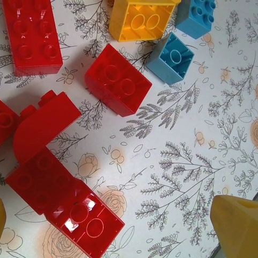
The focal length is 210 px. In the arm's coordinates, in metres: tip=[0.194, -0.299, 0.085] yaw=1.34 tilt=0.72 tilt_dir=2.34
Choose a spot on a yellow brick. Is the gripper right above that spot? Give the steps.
Yellow brick: pixel (143, 21)
Spot straight below the gripper: (76, 191)
Gap right in the picture ≈ 0.055 m
Gap up in the picture ≈ 0.133 m
Picture right, in the arm's axes = (cos(yaw), sin(yaw)) = (cos(1.34), sin(1.34)) = (0.229, 0.973)
Picture up, in the arm's axes = (-sin(yaw), cos(yaw)) = (-0.973, 0.229)
Move = gap right · picture right + gap up · picture up = 0.055 · (0.229, 0.973) + 0.133 · (-0.973, 0.229) = (-0.117, 0.084) m
New position = tip + move = (0.194, -0.299) + (-0.117, 0.084) = (0.077, -0.215) m
Distance to move = √((-0.117)² + 0.084²) = 0.144 m
Lined up (within 0.02 m)? 0.144 ≥ 0.02, so no
